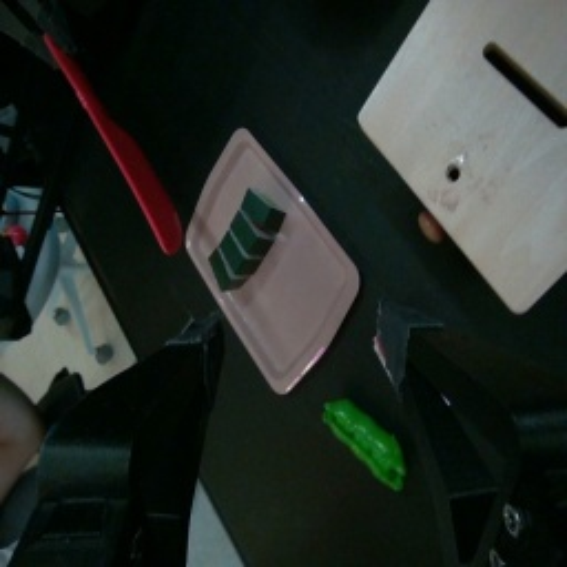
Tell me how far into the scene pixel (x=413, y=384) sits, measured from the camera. 4.8 inches
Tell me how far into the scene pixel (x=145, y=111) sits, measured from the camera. 21.2 inches
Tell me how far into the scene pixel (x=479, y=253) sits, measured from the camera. 8.9 inches
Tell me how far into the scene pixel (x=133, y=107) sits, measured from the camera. 21.7 inches
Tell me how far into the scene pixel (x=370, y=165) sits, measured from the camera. 14.2 inches
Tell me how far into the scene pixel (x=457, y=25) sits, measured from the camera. 9.0 inches
